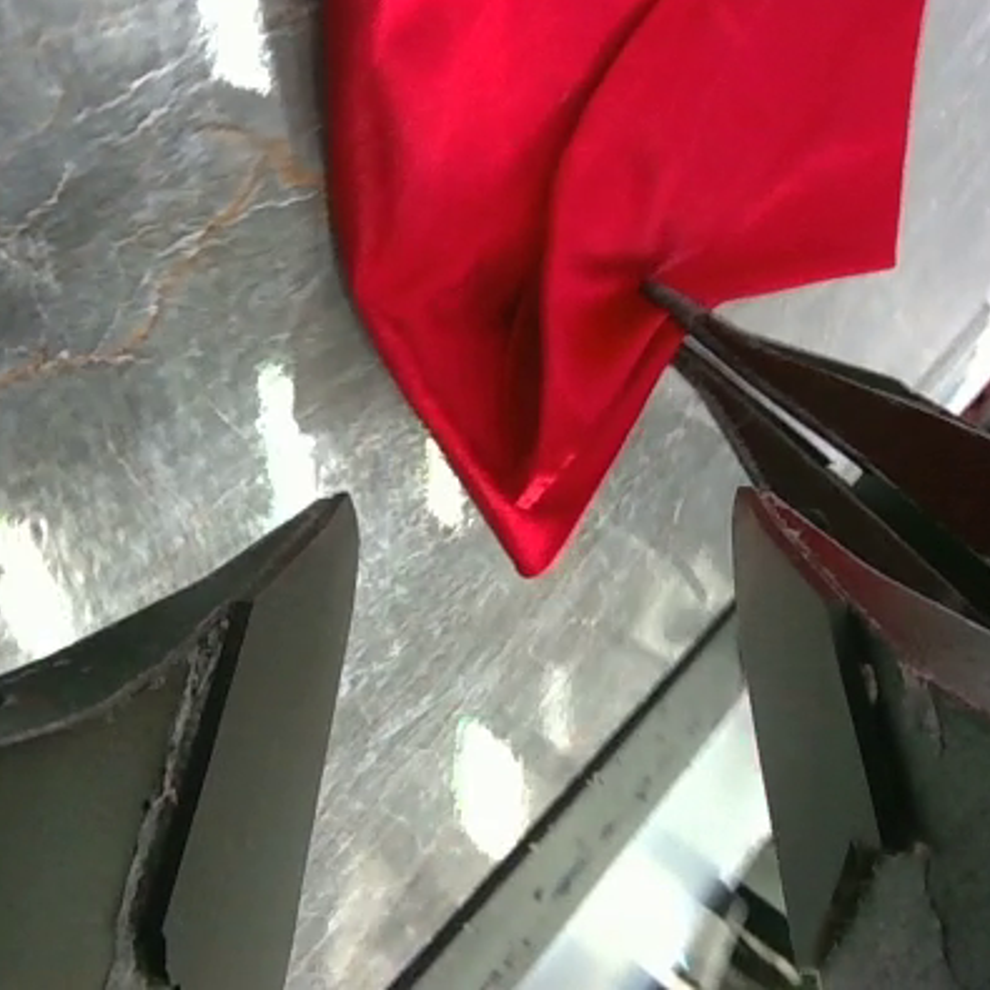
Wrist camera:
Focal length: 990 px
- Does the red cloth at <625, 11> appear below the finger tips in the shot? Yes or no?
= No.
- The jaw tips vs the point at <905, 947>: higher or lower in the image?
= Higher.
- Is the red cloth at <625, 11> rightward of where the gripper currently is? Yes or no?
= Yes.
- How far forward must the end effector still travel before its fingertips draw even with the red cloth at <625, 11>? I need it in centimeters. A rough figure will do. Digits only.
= 11
